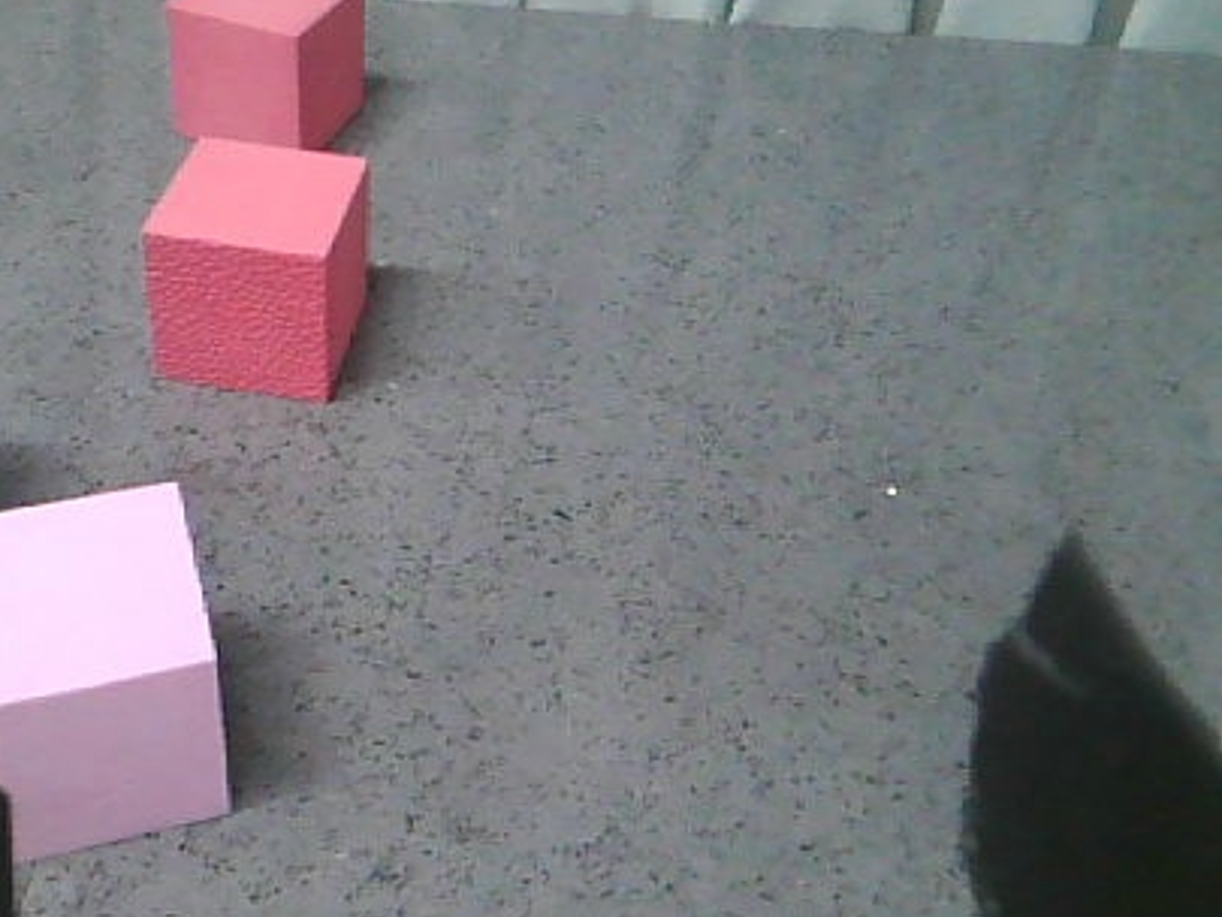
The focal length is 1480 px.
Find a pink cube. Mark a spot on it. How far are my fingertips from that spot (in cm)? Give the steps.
Where the fingertips would meet: at (485, 770), depth: about 11.7 cm
Pink cube: at (64, 616), depth: about 34.2 cm
Forward = object depth - fingertip depth = 34.2 - 11.7 = 22.5 cm
Right of the fingertips: about -9.1 cm
Down from the fingertips: about 2.6 cm
Total distance = sqrt(forward^2 + right^2 + down^2) = sqrt(22.5^2 + (-9.1)^2 + 2.6^2) = 24.4 cm
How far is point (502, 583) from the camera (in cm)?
43.6
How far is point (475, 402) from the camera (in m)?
0.501
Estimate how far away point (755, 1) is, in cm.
73.2
